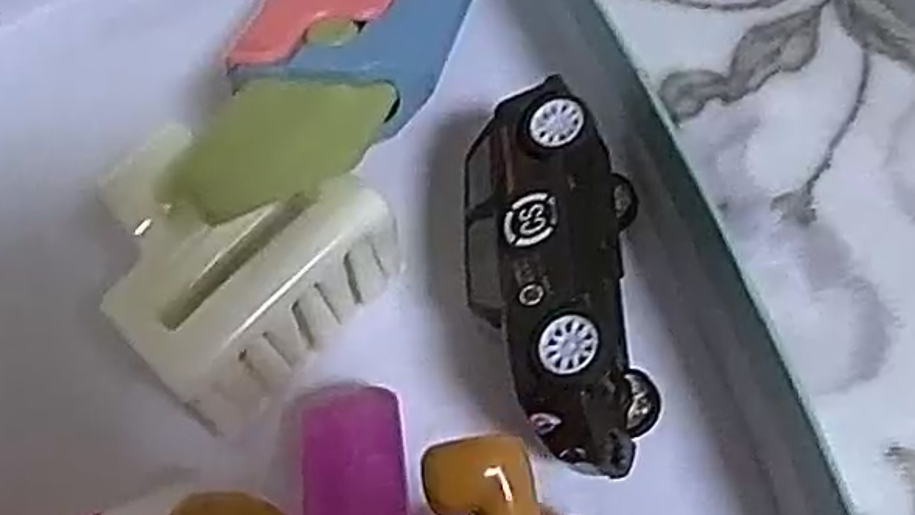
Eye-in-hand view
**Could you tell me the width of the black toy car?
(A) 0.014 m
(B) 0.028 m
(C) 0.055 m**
(B) 0.028 m

